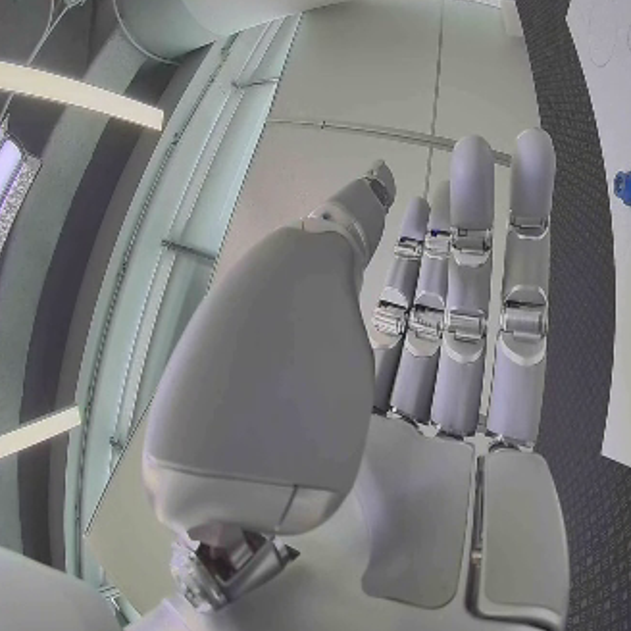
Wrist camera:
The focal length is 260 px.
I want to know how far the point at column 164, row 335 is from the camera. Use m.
I'd say 1.873 m.
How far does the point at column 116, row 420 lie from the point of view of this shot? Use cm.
The point at column 116, row 420 sits about 172.8 cm away.
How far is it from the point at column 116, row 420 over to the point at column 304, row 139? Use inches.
That's roughly 84.4 in.
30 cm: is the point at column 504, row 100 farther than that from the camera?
yes
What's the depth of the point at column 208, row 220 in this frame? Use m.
About 1.898 m.
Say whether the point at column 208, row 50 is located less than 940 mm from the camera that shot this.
no
